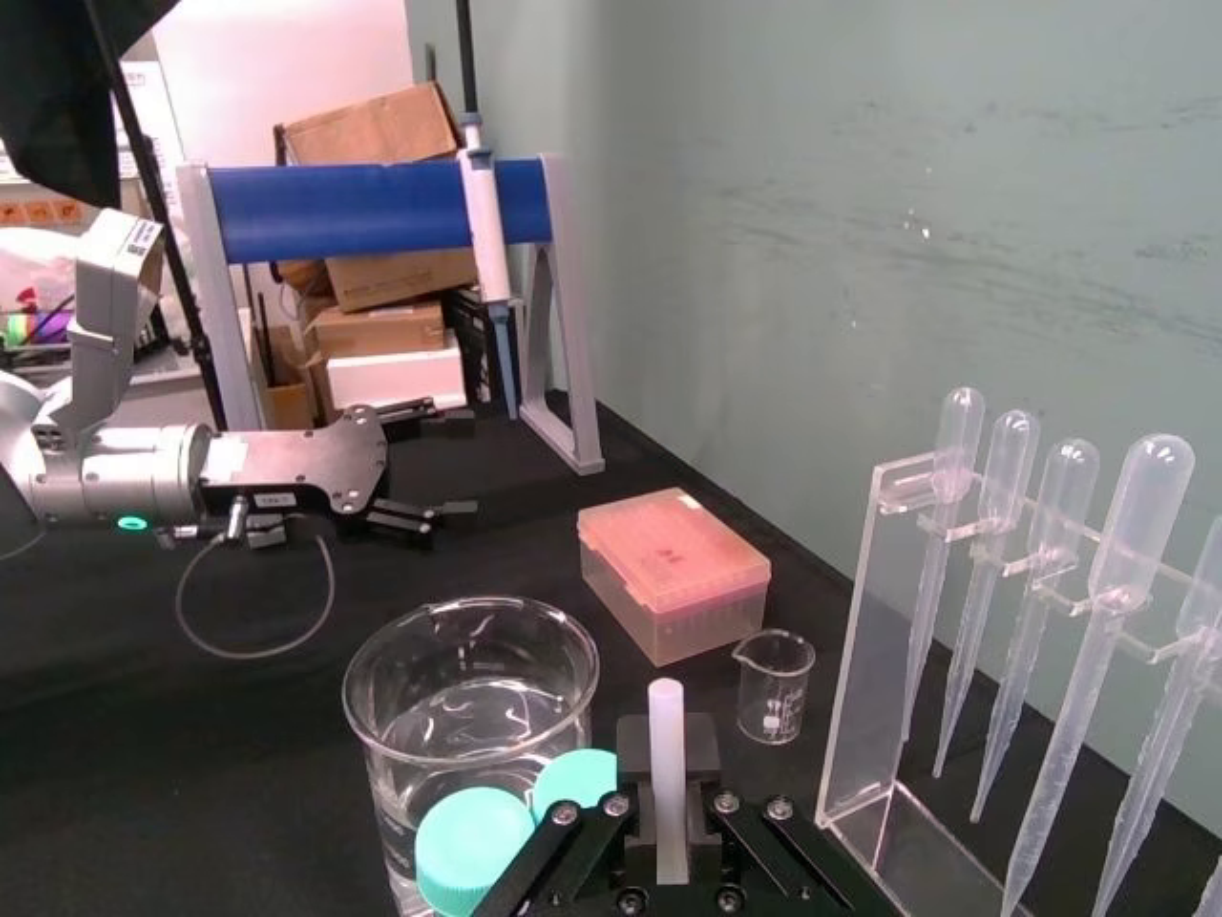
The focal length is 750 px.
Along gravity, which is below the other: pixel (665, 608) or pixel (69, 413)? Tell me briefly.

Pixel (665, 608) is lower.

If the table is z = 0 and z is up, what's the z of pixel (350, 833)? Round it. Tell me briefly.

It's 0cm up.

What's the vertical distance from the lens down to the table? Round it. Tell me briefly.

The camera is at 31cm.

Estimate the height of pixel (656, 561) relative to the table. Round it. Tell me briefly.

It's 5cm up.

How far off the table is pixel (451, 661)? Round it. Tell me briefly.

It's 9cm up.

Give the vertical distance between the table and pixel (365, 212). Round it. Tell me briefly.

It's 24cm up.

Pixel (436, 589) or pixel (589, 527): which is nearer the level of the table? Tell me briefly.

It's pixel (436, 589).

